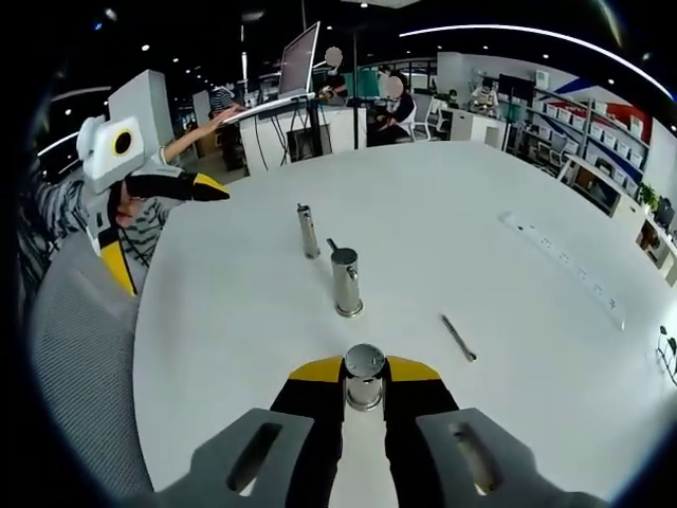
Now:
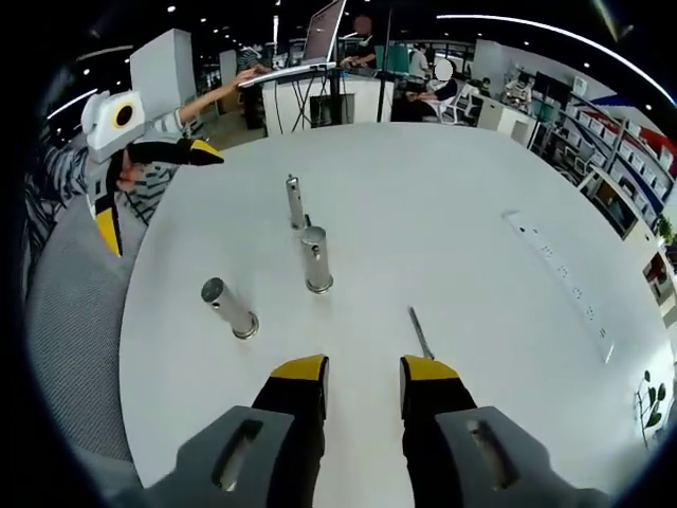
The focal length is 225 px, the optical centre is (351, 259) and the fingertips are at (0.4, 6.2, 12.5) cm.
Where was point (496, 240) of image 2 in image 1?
[500, 241]
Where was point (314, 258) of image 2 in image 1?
[349, 280]
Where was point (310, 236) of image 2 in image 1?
[341, 258]
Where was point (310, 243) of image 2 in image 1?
[343, 266]
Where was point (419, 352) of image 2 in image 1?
[458, 355]
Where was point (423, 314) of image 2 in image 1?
[456, 318]
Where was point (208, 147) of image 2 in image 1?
[212, 181]
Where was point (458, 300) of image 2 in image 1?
[482, 299]
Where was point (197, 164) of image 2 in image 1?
[201, 199]
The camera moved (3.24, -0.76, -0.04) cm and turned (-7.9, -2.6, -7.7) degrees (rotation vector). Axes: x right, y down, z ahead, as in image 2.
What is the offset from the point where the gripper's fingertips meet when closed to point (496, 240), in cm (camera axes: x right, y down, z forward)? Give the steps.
Match in image 1: (500, 241)
Lens distortion: too large to triangulate
Depth by eye ≈ 25.8 cm
Right of the camera ≈ 19.6 cm
Down from the camera ≈ -2.5 cm
From the fingertips = (right, down, depth) − fingertips = (19.6, -2.5, 25.8) − (0.4, 6.2, 12.5) = (19.2, -8.7, 13.3) cm
Would closing now pinch that exact spot? no
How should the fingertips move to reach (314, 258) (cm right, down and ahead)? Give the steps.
Match in image 1: (349, 280)
Lens distortion: small
Corrected for the turn = (349, 280) rotated by (7.9, 2.6, 7.7) degrees = (358, 249)
Parallax in x = 358 − 314 = 44 px
Pixels from centre = 358 − 351 = 7 px
Depth = (focal length × move right − pixels from centre × move ahead) / parallax = (225 × 3.24 − 7 × (-0.04)) / 44 = (729 − (-0.28)) / 44 = 729.28 / 44 = 16.6 cm
Right of the camera = (x − centre x) × depth / focal length = (314 − 351) × 16.6 / 225 = -2.7 cm
Down from the camera = (y − centre y) × depth / focal length = (258 − 259) × 16.6 / 225 = -0.1 cm
From the fingertips = (right, down, depth) − fingertips = (-2.7, -0.1, 16.6) − (0.4, 6.2, 12.5) = (-3.1, -6.3, 4.1) cm
Would closing now pinch that exact spot? no
